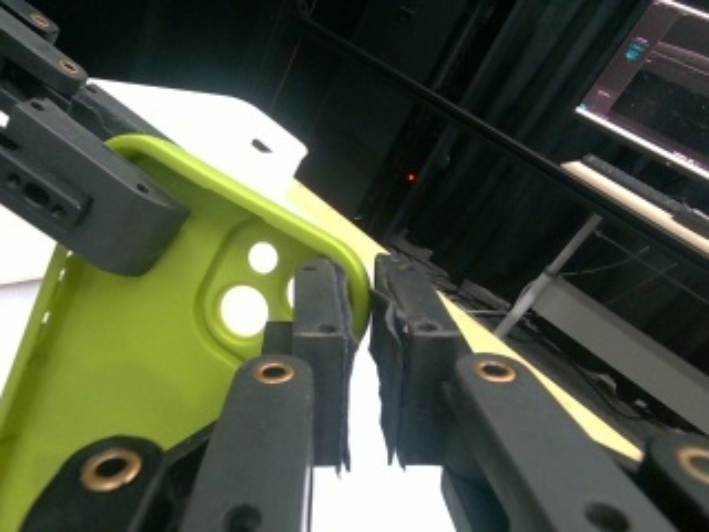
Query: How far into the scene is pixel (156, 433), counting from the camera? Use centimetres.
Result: 12.8 centimetres
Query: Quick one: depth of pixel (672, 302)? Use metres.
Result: 1.804 metres
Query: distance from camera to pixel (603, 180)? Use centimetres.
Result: 130.7 centimetres
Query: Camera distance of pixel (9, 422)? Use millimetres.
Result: 129 millimetres
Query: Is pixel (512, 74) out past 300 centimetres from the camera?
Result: no
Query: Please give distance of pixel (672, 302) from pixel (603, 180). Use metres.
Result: 0.774 metres
